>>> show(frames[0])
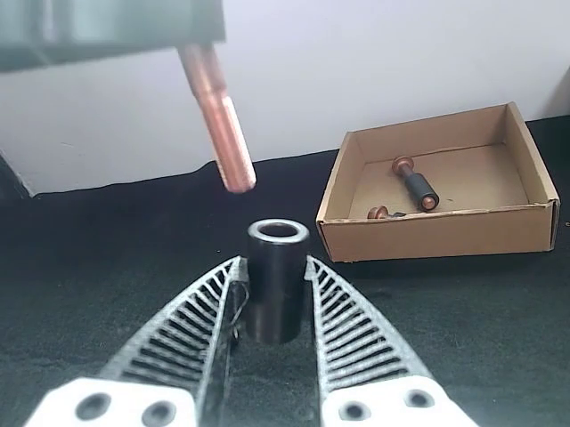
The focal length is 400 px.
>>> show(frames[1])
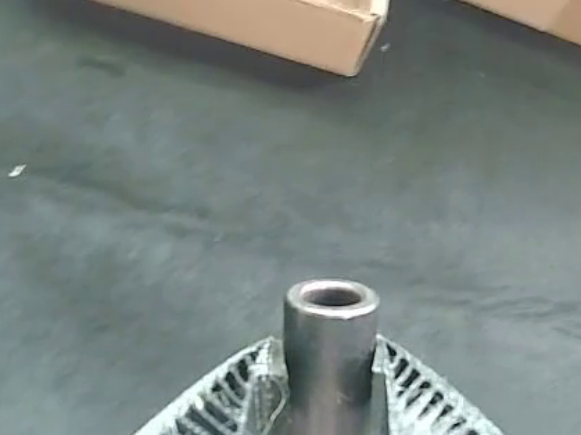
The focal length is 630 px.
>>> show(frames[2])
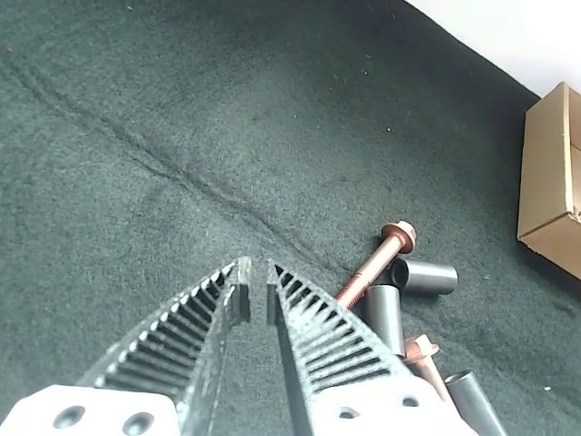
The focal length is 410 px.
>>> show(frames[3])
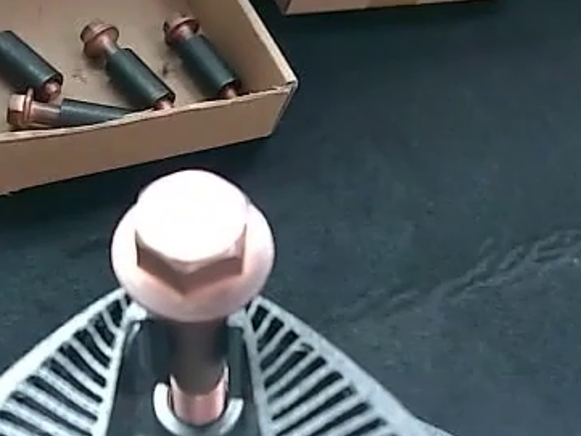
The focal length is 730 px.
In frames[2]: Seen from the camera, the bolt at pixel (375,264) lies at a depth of 205 millimetres.
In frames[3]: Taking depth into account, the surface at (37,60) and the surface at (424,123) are 210 millimetres apart.
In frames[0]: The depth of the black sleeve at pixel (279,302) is 122 millimetres.
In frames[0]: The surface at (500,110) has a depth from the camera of 345 millimetres.
